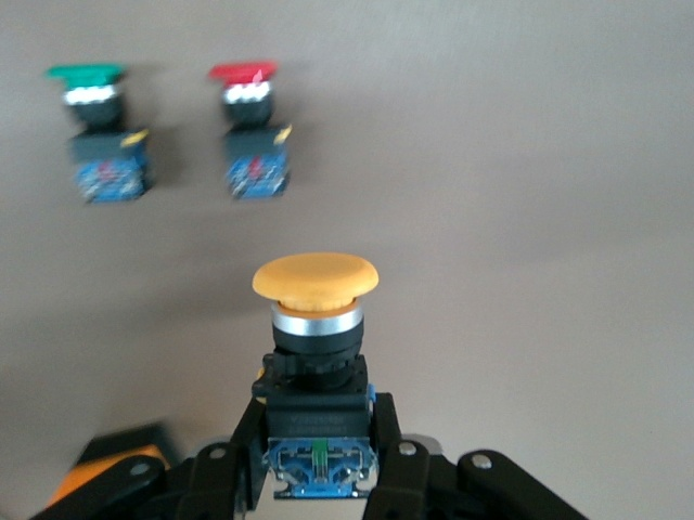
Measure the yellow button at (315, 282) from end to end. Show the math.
Real span ≈ 3.8 cm
Edges: (253, 282), (377, 282)
Span in the image = 377 − 253 = 124 px
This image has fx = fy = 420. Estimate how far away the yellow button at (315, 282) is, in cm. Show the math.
Depth = focal length × real span / span in the image = 420 × 3.8 / 124 = 12.9 cm
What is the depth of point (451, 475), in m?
0.11
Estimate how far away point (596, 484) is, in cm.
44.5
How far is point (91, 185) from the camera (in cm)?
25.7
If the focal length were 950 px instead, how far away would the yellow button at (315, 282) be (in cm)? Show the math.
Depth = focal length × real span / span in the image = 950 × 3.8 / 124 = 29.1 cm
